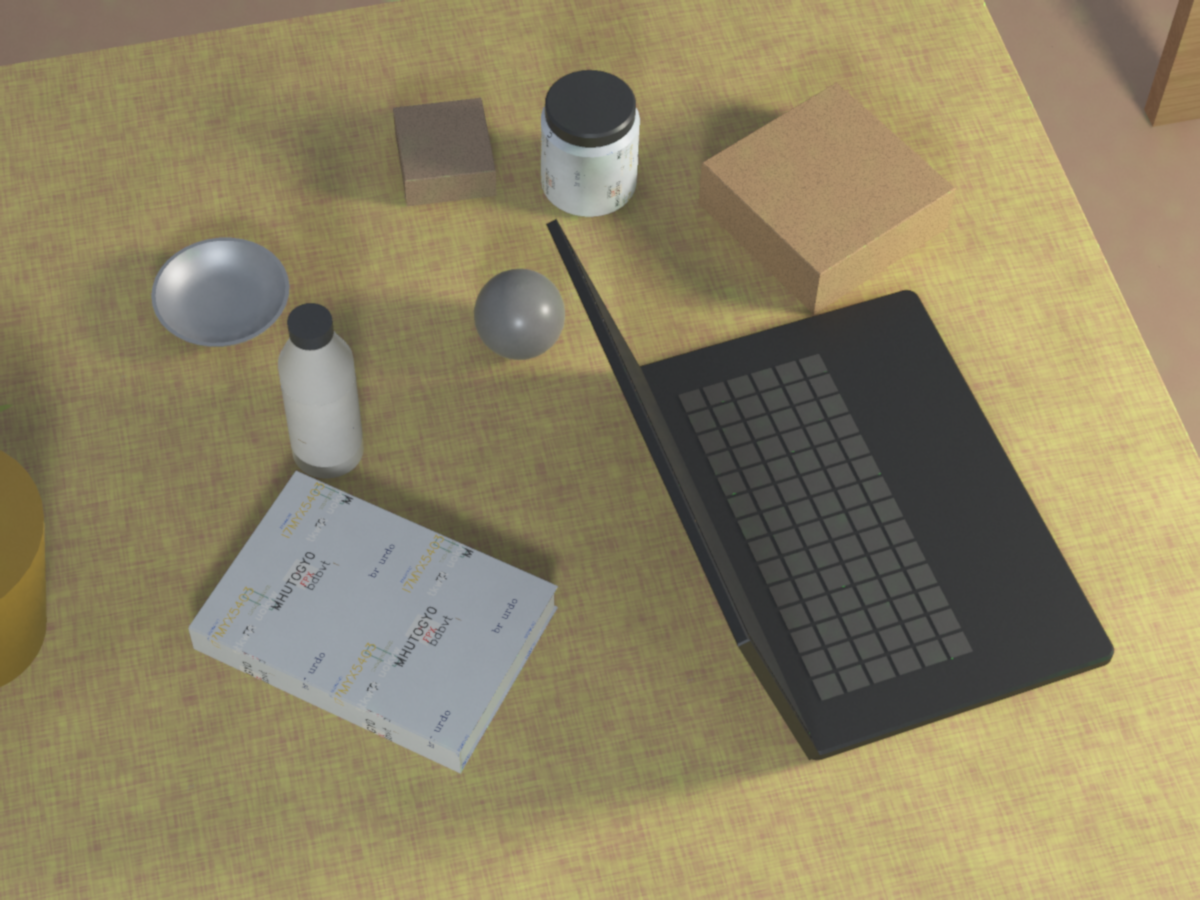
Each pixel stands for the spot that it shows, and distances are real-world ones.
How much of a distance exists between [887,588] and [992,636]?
78mm

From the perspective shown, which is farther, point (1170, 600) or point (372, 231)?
point (372, 231)

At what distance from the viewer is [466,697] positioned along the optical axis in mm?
1495

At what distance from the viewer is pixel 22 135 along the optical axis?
1.795 metres

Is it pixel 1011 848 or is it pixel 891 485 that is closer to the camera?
pixel 1011 848

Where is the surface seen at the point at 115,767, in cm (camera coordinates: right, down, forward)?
(-31.7, 20.8, 149.4)

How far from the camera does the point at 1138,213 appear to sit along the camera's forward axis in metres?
2.900

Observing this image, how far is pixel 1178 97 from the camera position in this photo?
2938 millimetres

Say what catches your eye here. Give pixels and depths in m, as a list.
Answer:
- box (444, 151): 1.753 m
- ball (519, 314): 1.631 m

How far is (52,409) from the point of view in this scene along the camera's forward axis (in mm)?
1650

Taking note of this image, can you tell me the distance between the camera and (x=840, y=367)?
1670mm

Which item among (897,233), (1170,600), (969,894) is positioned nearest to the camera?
(969,894)

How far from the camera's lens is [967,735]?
1.519m

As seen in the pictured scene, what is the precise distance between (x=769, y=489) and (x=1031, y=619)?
20.2 cm

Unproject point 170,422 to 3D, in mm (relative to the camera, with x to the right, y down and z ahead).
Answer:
(-310, -20, 1646)

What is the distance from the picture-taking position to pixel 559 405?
65.39 inches

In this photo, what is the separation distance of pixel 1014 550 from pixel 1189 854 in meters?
0.240

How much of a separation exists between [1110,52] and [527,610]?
5.927 feet
